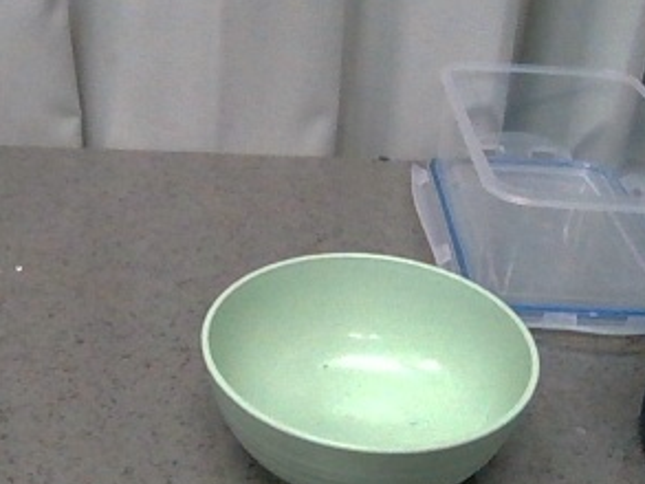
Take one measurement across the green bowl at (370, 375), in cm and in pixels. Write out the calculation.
Actual span ≈ 12.8 cm
Opposite edges: (205, 356), (527, 402)
Span in the image = √((527 − 205)² + (402 − 356)²) = 325 px
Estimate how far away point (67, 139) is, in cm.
68.5
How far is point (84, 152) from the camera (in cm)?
68.1
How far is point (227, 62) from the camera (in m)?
0.63
